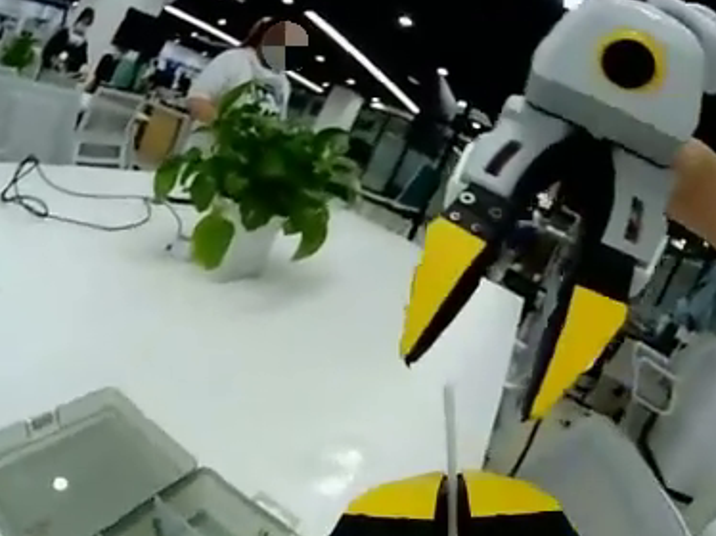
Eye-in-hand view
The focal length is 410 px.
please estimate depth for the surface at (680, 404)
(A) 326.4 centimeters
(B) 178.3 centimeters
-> (B) 178.3 centimeters
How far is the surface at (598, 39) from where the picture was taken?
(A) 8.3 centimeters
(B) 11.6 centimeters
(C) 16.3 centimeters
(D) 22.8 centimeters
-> (B) 11.6 centimeters
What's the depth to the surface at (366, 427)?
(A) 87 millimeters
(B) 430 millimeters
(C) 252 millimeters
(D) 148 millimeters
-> (B) 430 millimeters
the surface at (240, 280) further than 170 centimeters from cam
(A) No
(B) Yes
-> (A) No
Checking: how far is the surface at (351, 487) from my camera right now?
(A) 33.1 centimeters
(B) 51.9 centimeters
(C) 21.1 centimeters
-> (A) 33.1 centimeters
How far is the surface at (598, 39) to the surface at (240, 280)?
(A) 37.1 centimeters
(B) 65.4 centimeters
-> (B) 65.4 centimeters
